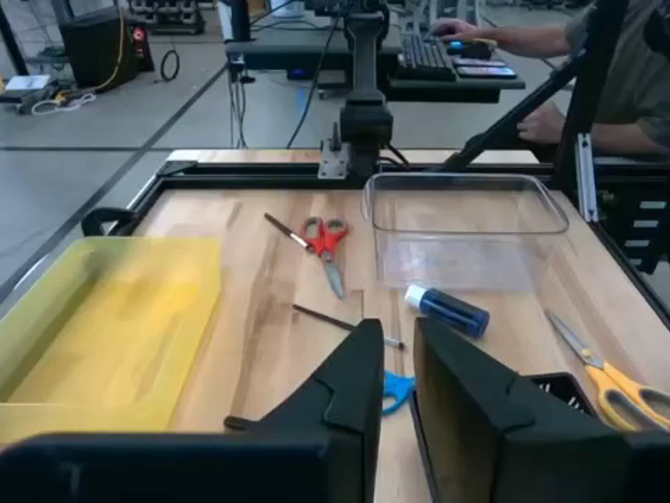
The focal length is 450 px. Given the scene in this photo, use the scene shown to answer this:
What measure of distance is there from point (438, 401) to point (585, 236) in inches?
27.44

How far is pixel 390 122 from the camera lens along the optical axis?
0.751 metres

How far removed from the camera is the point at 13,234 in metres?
2.381

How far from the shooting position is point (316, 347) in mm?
512

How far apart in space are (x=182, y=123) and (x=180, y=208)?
3.092 meters

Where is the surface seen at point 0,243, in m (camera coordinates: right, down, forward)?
(-1.655, -0.037, 2.313)

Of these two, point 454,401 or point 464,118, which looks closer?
point 454,401

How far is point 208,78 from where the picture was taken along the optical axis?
457.0 cm

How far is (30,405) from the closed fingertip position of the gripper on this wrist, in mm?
397

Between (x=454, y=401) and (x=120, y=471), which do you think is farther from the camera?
(x=454, y=401)

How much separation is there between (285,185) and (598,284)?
529mm

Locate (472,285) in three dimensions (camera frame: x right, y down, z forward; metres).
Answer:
(0.180, 0.045, 0.583)

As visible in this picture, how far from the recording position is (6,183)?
9.265ft

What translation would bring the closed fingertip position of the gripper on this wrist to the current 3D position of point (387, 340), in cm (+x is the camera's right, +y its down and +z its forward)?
(4.5, 8.2, 40.9)

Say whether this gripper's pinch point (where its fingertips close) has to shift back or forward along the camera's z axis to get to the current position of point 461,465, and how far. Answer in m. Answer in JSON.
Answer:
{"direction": "back", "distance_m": 0.035}

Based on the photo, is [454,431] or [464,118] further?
[464,118]

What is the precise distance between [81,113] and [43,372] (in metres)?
3.959

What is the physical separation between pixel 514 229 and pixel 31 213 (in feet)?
8.804

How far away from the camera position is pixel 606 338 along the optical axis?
1.651ft

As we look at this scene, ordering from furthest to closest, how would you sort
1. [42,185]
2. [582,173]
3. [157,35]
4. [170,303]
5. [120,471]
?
[157,35] > [42,185] > [582,173] > [170,303] > [120,471]

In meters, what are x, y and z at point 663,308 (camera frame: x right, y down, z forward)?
(0.411, 0.071, 0.539)

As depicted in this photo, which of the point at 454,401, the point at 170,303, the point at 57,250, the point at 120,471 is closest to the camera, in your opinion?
the point at 120,471

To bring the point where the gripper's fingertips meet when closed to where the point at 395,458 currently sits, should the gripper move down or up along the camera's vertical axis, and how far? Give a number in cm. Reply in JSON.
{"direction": "down", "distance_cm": 16.5}

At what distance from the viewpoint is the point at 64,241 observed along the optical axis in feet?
7.639

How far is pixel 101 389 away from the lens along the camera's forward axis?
1.554ft

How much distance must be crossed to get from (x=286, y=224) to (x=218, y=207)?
133mm

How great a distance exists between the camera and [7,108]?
391.7 centimetres
